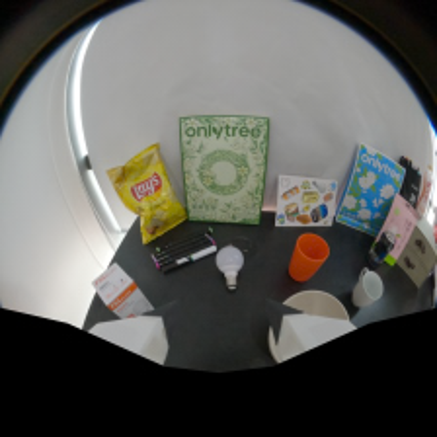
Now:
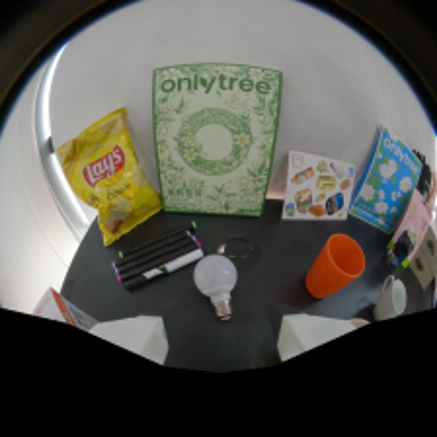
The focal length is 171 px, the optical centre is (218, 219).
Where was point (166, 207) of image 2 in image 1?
[190, 217]
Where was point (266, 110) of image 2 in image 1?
[258, 149]
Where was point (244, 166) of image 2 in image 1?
[245, 189]
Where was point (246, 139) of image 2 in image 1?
[245, 170]
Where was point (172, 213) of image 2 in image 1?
[194, 222]
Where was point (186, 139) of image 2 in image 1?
[204, 171]
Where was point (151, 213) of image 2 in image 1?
[179, 221]
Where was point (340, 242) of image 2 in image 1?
[311, 240]
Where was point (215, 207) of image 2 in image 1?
[225, 218]
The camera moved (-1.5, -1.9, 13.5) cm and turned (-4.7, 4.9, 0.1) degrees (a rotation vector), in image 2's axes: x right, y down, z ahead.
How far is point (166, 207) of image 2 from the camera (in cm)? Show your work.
Same point in image 1: (190, 217)
Lens distortion: small
Corrected for the turn = (190, 217) rotated by (4.7, -4.9, -0.1) degrees = (175, 203)
Shift in x = 175 - 166 = 9 px, too small to triangulate
Depth ≈ 34.8 cm
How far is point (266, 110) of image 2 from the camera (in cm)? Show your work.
Same point in image 1: (258, 149)
Lens distortion: too large to triangulate
Depth ≈ 22.0 cm
